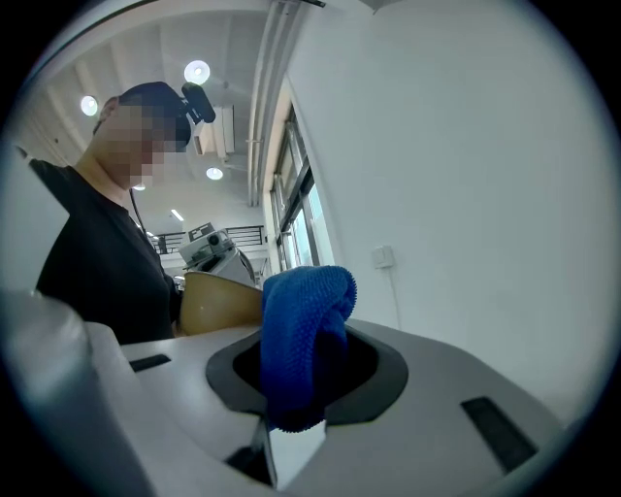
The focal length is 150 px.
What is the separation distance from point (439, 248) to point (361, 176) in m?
0.465

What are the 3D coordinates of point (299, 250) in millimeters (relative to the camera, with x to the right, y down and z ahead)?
(-211, 98, 2490)

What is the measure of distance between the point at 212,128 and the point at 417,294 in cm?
482.0

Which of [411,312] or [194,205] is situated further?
[194,205]

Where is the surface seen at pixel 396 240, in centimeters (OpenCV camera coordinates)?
(32.5, -1.9, 52.0)

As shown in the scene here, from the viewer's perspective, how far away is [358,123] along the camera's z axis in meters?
0.593

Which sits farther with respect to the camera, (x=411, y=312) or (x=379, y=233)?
(x=379, y=233)

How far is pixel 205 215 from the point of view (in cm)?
435.0

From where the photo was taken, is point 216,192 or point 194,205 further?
point 216,192

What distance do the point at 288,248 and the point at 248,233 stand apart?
8.373 feet

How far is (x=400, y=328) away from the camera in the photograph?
503 mm

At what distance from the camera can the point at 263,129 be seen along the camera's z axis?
111.26 inches

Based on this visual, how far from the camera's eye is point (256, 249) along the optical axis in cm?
496.7

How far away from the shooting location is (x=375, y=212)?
60.0 cm

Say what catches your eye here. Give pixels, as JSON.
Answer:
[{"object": "bowl", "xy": [218, 304]}, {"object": "cloth", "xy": [301, 325]}]

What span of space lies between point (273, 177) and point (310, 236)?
312.9 cm

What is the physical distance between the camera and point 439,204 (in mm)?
353

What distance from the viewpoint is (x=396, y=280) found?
1.737 ft
